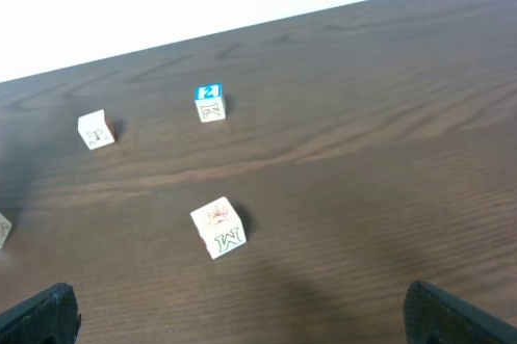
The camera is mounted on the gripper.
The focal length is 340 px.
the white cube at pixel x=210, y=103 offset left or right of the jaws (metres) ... left 0.030
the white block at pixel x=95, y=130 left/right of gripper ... left
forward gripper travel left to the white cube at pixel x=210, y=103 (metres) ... 0.304
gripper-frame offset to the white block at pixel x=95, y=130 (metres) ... left 0.160; down 0.029; forward 0.294
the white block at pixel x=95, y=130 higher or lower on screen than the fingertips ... higher
